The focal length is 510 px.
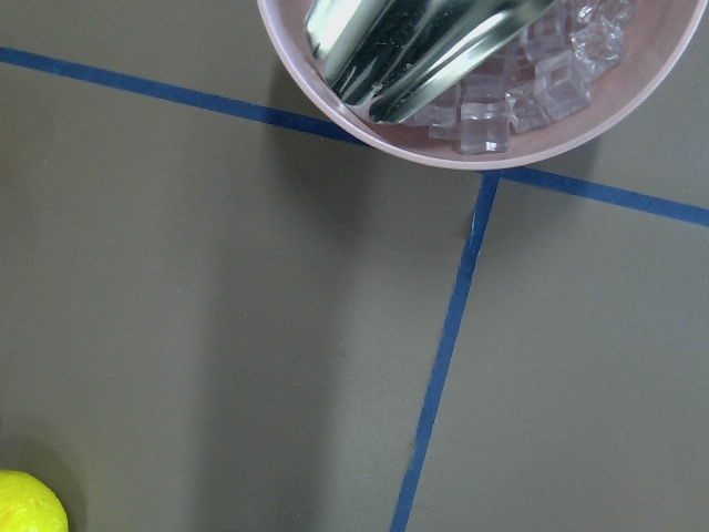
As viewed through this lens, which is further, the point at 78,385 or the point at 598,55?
the point at 78,385

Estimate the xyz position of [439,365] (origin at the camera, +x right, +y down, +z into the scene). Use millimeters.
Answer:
(54, 65, 332)

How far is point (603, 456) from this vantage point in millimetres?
329

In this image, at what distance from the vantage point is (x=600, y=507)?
0.332 meters

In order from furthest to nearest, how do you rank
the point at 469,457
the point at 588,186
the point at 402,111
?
1. the point at 469,457
2. the point at 588,186
3. the point at 402,111

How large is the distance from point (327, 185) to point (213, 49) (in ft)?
0.372

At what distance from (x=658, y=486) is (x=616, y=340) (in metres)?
0.099

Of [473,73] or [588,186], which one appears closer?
[473,73]

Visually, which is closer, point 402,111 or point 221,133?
point 402,111

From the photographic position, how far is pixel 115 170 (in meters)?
0.339

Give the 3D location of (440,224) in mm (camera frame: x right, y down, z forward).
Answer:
(54, -25, 325)

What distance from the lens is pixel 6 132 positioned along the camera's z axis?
343 millimetres

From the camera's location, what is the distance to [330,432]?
1.122 ft

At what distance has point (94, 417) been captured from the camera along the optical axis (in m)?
0.354

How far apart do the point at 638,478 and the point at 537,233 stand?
171mm

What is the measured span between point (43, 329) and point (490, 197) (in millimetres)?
313

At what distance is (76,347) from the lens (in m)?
0.351

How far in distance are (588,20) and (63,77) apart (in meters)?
0.321

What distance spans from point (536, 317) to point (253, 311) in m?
0.183

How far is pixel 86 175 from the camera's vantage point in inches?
13.42

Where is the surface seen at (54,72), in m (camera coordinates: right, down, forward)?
(-0.198, -0.126, 0.336)

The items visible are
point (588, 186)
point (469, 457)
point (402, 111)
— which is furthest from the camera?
point (469, 457)

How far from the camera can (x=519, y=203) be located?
12.59 inches
